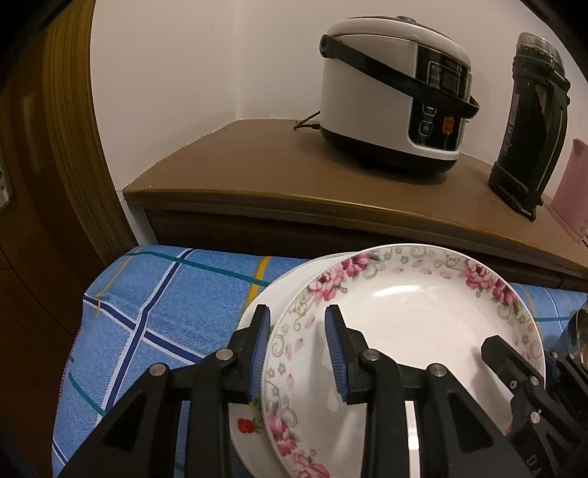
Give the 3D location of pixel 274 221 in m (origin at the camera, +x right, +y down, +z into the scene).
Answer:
(-0.021, -0.031, 0.224)

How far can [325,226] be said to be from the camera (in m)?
0.22

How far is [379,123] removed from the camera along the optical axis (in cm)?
20.0

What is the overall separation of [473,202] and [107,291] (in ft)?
1.42

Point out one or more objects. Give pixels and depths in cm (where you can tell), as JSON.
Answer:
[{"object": "rice cooker", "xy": [393, 99], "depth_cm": 17.5}, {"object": "blue checked cloth", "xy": [165, 313], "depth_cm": 15.1}, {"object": "black flask", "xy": [529, 129]}]

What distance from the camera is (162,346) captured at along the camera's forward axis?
0.13 metres

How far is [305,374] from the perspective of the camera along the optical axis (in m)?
0.11

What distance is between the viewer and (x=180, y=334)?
141 mm

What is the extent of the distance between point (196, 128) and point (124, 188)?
20.4 cm

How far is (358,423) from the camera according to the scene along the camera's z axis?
0.299ft

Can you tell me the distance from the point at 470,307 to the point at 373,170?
195 millimetres

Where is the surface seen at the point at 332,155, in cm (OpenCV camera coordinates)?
(5.1, -13.4, 28.8)

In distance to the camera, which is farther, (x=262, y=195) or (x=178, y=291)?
(x=262, y=195)

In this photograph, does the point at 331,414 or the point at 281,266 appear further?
the point at 281,266

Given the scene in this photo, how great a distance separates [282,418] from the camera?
0.277 feet

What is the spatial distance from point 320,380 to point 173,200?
0.23m

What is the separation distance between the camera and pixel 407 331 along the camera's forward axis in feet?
0.42

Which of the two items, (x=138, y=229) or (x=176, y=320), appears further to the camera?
(x=138, y=229)
